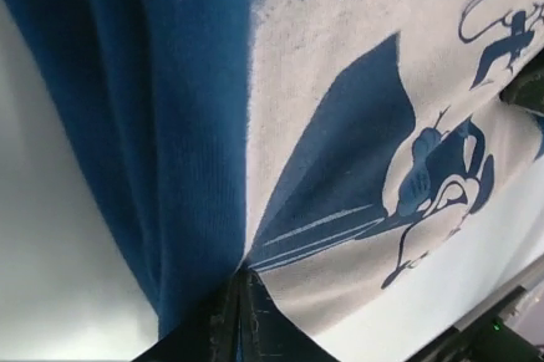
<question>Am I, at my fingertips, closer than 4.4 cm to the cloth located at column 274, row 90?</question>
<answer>No.</answer>
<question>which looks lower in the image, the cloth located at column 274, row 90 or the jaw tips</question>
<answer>The jaw tips.</answer>
